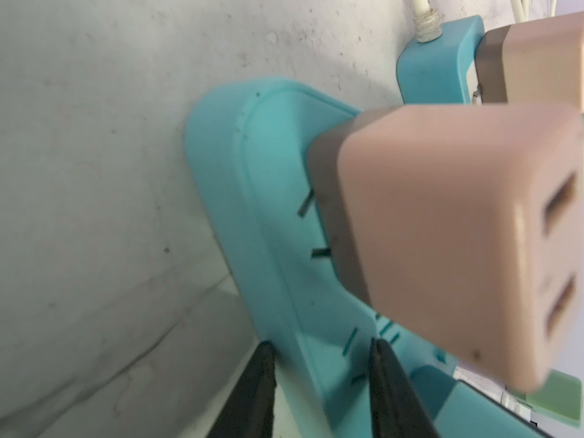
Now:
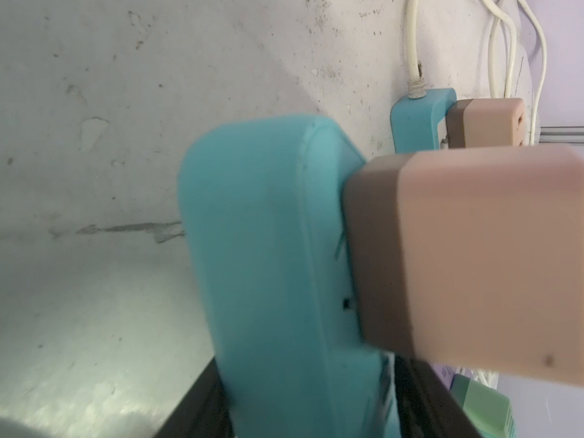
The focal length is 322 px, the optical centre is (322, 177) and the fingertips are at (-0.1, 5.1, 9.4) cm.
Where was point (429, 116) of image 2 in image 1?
[455, 64]
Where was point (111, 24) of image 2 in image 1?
out of view
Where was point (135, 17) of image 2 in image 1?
out of view
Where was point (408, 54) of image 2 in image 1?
out of view
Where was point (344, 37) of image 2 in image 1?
out of view
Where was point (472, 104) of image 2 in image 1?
[511, 33]
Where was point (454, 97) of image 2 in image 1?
[482, 28]
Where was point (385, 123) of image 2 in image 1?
[391, 86]
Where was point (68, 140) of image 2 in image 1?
out of view
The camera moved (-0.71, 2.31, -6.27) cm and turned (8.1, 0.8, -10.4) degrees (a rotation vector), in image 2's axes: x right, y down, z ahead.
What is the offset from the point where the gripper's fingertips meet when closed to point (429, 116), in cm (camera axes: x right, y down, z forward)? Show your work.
In image 1: (455, 64)
Lens distortion: small
Corrected for the turn = (455, 64) rotated by (-8.1, -0.8, 10.4) degrees = (459, 137)
Parallax in x = 459 − 429 = 30 px
Pixels from centre = 459 − 322 = 137 px
Depth = (focal length × move right − pixels from centre × move ahead) ÷ parallax = (322 × (-0.71) − 137 × (-6.27)) ÷ 30 = (-228.62 − (-858.99)) ÷ 30 = 630.37 ÷ 30 = 21.0 cm
Right of the camera ≈ 7.0 cm
Down from the camera ≈ -3.7 cm
From the fingertips = (right, down, depth) − fingertips = (7.0, -3.7, 21.0) − (-0.1, 5.1, 9.4) = (7.1, -8.8, 11.6) cm
Would closing now pinch that exact spot? no
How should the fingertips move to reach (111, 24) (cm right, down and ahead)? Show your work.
In image 1: out of view, so can't triangulate
Depth ≈ 10.3 cm
Right of the camera ≈ -6.8 cm
Down from the camera ≈ -4.6 cm
From the fingertips = (right, down, depth) − fingertips = (-6.8, -4.6, 10.3) − (-0.1, 5.1, 9.4) = (-6.7, -9.7, 0.9) cm
Would closing now pinch that exact spot? no
